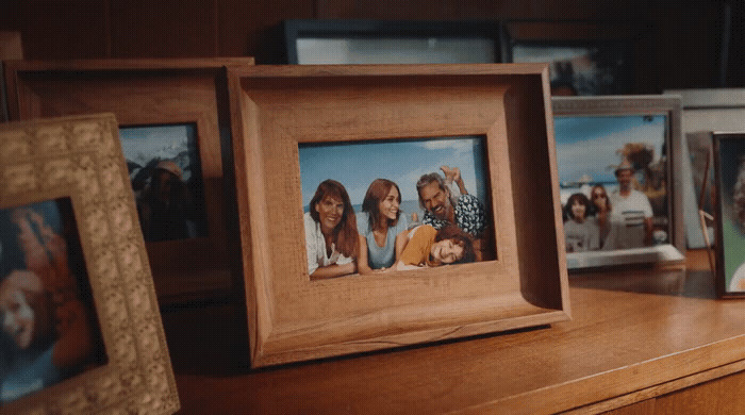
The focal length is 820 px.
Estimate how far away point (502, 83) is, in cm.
66.7
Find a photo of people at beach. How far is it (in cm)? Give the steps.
Position in the image: (395, 204)
Opposite edges: (303, 213), (489, 198)
Size in the image = sqrt((489 - 303)^2 + (213 - 198)^2) = 187 px
Real size ≈ 14.6 cm
Depth = focal length * real size / size in the image = 820 * 14.6 / 187 = 64.0 cm
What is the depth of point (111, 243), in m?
0.514
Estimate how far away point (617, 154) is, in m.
0.805
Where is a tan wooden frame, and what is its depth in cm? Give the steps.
Position in the image: (382, 118)
Opposite edges: (242, 214), (558, 195)
Size in the image = sqrt((558 - 242)^2 + (214 - 195)^2) = 317 px
Real size ≈ 24.5 cm
Depth = focal length * real size / size in the image = 820 * 24.5 / 317 = 63.4 cm
